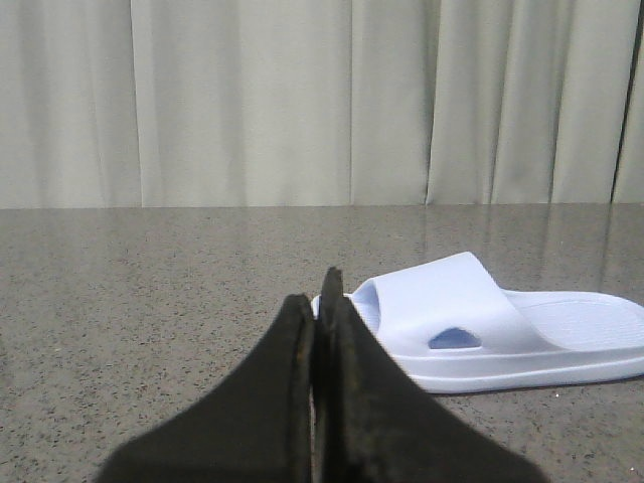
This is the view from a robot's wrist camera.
(1) How much distance separates the camera from the speckled grey table seen at (132, 292) (inches)? Format: JSON
Solution: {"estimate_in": 17}
(2) Measure point (434, 340) to the speckled grey table seen at (132, 292), straight line. Answer in inches. Format: JSON
Solution: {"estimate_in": 11}
(3) Is it point (514, 276) or point (434, 340) that's closer to the camera? Format: JSON
Solution: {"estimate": "point (434, 340)"}
(4) Taking depth into account, what's the distance between point (514, 276) and point (95, 32) (inches)? Format: JSON
Solution: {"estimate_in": 24}
(5) Determine whether point (541, 129) is positioned at a distance of less than 50 in from the camera. Format: JSON
Solution: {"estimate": true}
(6) Which lies at the greater depth: point (579, 87) or point (321, 300)? Format: JSON
Solution: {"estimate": "point (579, 87)"}
